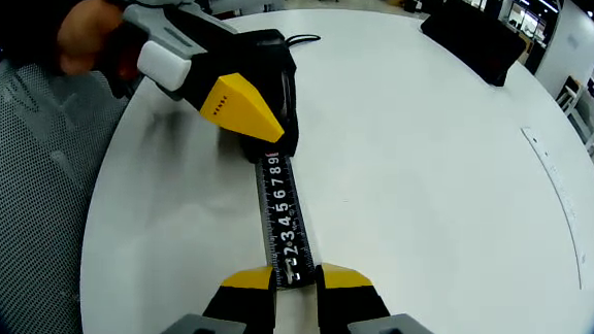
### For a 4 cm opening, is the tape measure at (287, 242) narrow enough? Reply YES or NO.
YES

